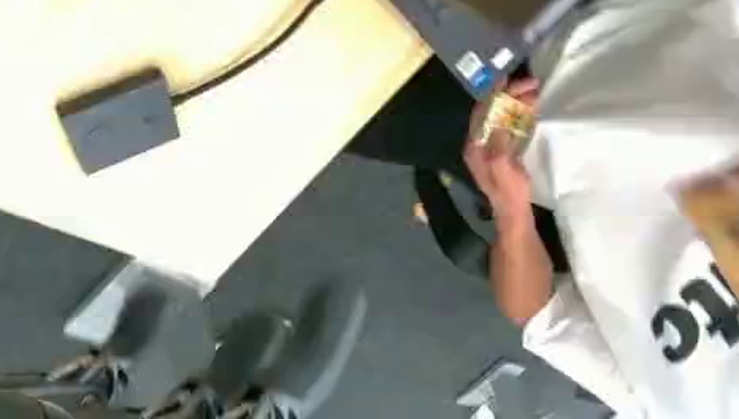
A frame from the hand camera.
### How long would a straight line from the surface at column 495, row 5 to the surface at column 481, row 3 be?
~6 mm

### How long would a straight line from the surface at column 7, row 359 to the surface at column 189, row 269 be?
~1390 mm

### How long would a straight line from the surface at column 122, row 78 to the surface at column 451, row 23 be?
~268 mm

### distance from camera to the surface at column 7, row 359?
~1649 mm

### Could you estimate how far the surface at column 59, row 111 is from the camera?
~399 mm

### Where along the depth axis is the surface at column 122, row 78, counting from the camera?
~418 mm

### Tell me the distance from the viewpoint to the surface at column 481, row 3.
~232 mm

### Estimate the distance between the camera and the surface at column 451, row 23.
~566 mm

